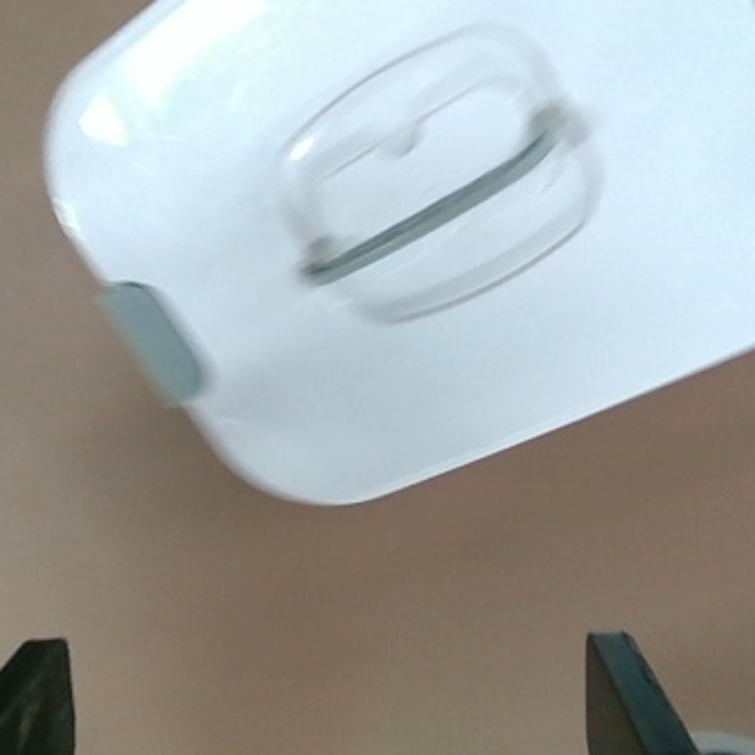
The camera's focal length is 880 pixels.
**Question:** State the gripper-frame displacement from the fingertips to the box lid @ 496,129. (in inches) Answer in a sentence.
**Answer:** The box lid @ 496,129 is 2.1 inches to the right, 4.6 inches up and 7.2 inches forward.

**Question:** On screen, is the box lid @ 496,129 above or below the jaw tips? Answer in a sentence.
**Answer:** In the picture, the box lid @ 496,129 is above the jaw tips.

